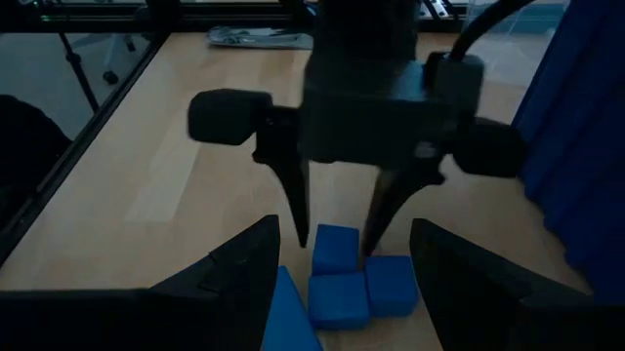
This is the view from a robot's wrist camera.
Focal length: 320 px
Q: Give your best guess for how wide the blue block at pixel [337, 292] is. Reply in plain English.
A: Looks like 3.6 cm.
